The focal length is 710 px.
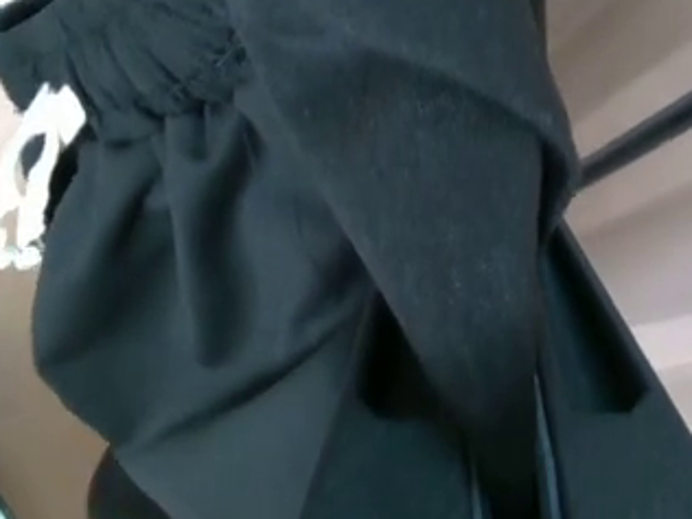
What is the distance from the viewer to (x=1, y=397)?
113.3 centimetres

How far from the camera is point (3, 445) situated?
1116 mm

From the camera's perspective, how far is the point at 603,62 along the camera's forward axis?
64.9 centimetres

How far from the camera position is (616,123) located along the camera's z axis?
2.078ft
